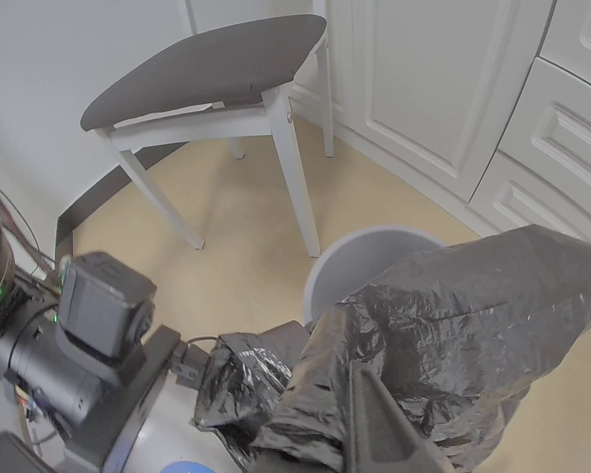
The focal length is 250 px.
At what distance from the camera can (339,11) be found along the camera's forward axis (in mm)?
453

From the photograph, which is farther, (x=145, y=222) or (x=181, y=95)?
(x=145, y=222)

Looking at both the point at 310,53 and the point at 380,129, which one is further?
the point at 380,129

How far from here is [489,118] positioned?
0.336 metres

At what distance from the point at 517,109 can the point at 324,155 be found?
0.589 m

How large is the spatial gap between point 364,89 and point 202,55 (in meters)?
0.406

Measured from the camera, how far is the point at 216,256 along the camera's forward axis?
2.190ft

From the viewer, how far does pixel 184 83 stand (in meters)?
0.278

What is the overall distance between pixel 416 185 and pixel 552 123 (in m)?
0.410

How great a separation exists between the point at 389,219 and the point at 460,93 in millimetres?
351

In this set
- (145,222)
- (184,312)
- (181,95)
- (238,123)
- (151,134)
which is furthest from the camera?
(145,222)

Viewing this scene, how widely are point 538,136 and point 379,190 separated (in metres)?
0.440

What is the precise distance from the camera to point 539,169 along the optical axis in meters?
0.292

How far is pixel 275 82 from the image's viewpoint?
251mm

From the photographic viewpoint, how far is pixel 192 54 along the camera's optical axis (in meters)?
0.366

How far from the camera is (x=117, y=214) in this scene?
0.870m

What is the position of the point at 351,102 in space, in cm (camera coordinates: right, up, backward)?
(14.9, 38.5, -64.2)

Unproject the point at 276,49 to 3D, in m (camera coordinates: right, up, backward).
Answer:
(-0.036, 0.263, -0.304)

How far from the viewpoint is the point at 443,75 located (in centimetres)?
36.4

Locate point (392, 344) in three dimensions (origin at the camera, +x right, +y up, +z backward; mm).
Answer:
(42, -48, -98)

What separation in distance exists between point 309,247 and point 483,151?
0.430m

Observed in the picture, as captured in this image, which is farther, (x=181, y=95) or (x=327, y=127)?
(x=327, y=127)

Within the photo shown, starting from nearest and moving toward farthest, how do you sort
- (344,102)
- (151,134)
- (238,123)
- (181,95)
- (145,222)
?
(181,95), (238,123), (151,134), (344,102), (145,222)
